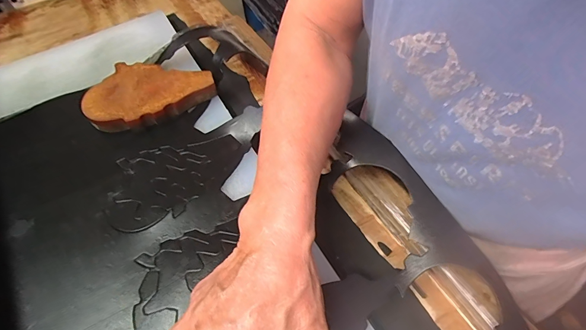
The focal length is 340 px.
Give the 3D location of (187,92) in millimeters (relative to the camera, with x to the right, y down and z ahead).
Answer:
(-132, -91, 427)

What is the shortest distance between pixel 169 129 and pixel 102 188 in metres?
0.10

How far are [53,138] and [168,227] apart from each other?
0.22 meters

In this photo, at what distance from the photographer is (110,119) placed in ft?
1.35

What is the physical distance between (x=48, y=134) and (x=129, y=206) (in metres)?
0.18

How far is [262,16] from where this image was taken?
1.92m

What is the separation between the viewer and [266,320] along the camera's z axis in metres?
0.21

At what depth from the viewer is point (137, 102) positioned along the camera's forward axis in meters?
0.42

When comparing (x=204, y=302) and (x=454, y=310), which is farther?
(x=454, y=310)

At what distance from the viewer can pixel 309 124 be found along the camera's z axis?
0.29 m

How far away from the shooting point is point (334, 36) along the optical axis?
324mm

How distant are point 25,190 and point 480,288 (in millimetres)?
486

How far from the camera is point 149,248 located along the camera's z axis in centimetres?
33.6

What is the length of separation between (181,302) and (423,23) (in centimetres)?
28.8

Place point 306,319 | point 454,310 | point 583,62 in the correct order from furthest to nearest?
point 454,310
point 306,319
point 583,62

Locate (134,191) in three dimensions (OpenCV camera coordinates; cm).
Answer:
(-17.4, 2.9, 37.6)

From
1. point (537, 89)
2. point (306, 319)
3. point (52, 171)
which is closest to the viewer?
point (537, 89)

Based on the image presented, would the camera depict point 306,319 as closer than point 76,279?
Yes

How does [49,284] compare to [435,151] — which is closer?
[435,151]

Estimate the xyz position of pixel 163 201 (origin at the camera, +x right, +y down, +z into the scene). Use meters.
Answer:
(-0.137, 0.039, 0.363)

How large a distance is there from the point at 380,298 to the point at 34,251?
0.34 metres

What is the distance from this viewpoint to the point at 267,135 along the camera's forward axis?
0.30 metres

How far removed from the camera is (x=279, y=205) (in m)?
0.26
